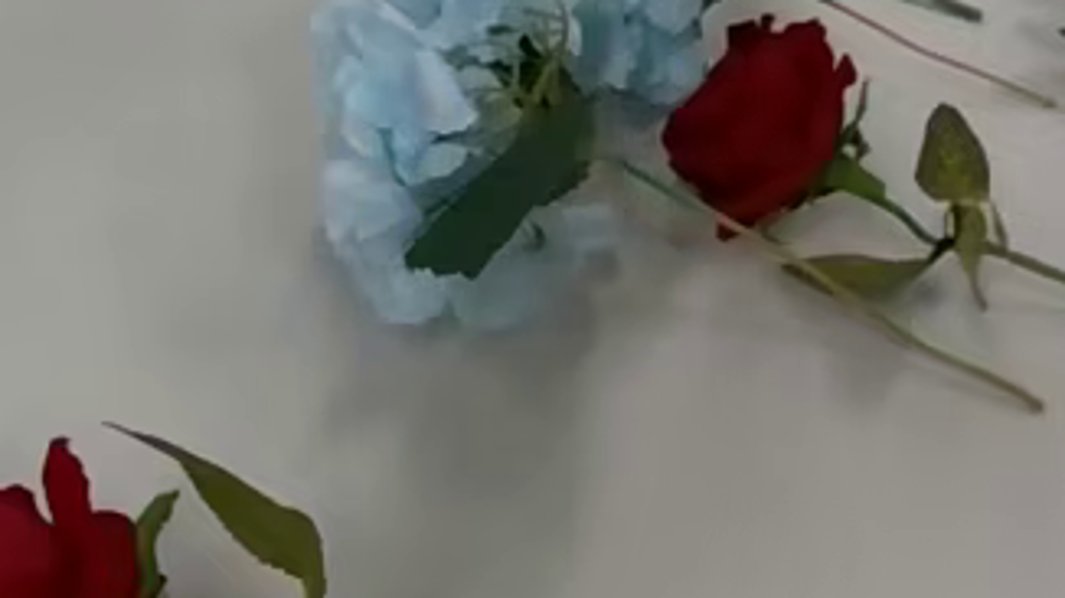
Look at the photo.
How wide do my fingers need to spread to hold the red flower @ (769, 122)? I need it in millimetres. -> 61 mm
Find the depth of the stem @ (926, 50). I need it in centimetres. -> 65.3 cm
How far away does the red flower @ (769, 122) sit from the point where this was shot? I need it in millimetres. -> 502 mm
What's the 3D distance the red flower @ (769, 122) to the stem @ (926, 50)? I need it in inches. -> 7.4 in
